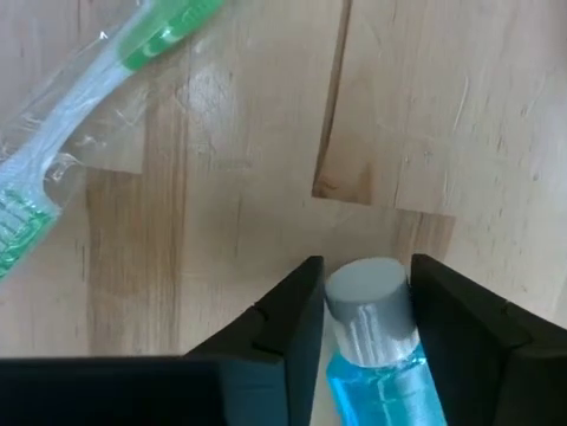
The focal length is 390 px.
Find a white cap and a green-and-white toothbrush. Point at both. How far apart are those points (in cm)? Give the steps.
White cap: pixel (367, 296), depth ≈ 9.6 cm
Green-and-white toothbrush: pixel (11, 213), depth ≈ 8.7 cm
Difference in the image plane ≈ 8.5 cm
Depth difference = 9.6 - 8.7 = 0.9 cm
Total distance = sqrt(difference in the image plane^2 + depth difference^2) = sqrt(8.5^2 + 0.9^2) = 8.5 cm
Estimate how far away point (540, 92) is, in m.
0.108
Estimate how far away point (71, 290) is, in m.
0.103
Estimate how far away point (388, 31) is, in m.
0.098
